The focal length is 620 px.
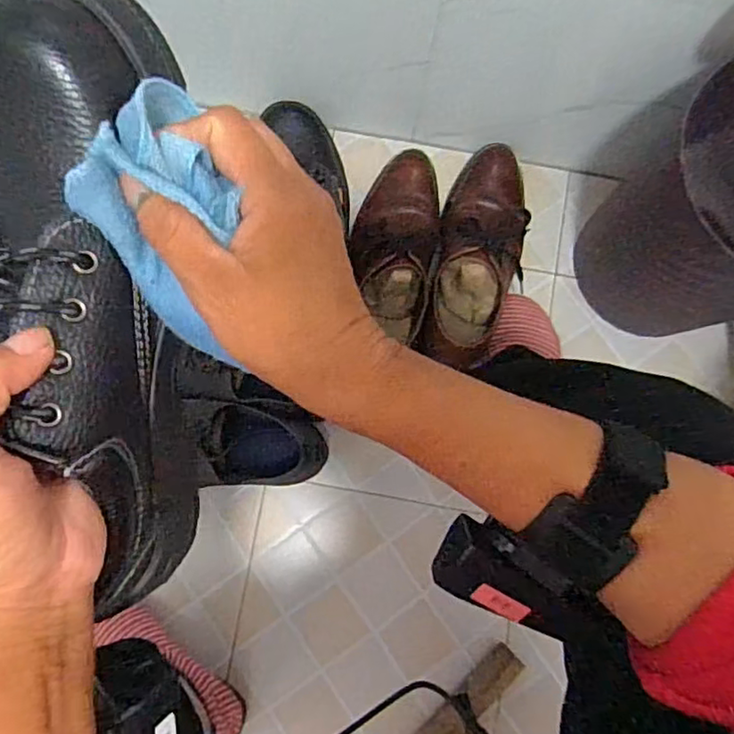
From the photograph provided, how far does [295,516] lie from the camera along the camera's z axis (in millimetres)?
749

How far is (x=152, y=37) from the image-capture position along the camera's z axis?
0.26 m

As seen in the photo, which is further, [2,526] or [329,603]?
[329,603]

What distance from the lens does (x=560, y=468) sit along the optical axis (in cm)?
23.6

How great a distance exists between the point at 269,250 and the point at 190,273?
32 mm

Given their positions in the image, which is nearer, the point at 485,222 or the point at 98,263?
the point at 98,263

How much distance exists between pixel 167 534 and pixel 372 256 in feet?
1.48

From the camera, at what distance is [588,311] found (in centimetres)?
79.9

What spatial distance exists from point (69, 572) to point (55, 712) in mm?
51

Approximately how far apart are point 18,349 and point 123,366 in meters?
0.05

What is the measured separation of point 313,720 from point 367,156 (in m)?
0.70

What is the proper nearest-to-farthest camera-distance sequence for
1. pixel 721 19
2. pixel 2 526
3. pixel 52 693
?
pixel 2 526 → pixel 52 693 → pixel 721 19

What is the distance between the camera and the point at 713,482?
248mm

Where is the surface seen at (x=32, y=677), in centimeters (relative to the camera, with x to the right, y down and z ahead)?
(-12.1, 11.2, 22.0)

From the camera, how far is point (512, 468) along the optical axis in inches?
9.37

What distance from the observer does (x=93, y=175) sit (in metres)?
0.22

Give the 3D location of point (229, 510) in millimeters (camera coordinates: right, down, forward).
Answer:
(-170, 176, 758)

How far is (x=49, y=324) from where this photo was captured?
0.755 feet

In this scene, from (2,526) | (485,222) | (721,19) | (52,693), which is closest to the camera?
(2,526)

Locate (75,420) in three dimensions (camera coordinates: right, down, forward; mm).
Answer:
(-114, 21, 238)

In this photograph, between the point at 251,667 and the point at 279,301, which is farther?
the point at 251,667

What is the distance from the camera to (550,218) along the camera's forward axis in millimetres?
830
